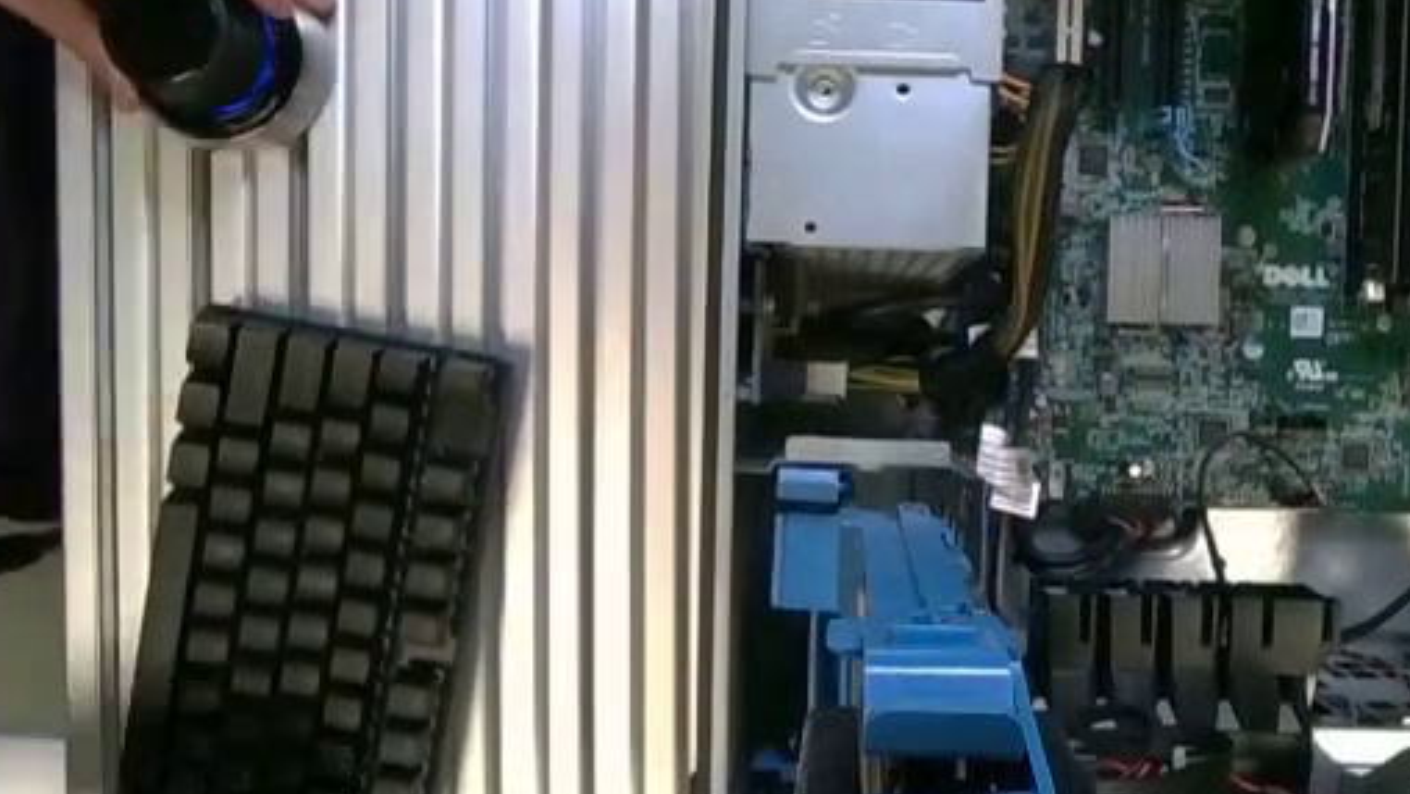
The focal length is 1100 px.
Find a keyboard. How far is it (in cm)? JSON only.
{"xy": [315, 617], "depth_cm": 42.4}
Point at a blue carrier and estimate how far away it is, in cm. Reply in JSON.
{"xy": [933, 700], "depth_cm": 12.2}
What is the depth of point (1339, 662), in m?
0.43
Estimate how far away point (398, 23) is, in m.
0.45
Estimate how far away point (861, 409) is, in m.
0.36
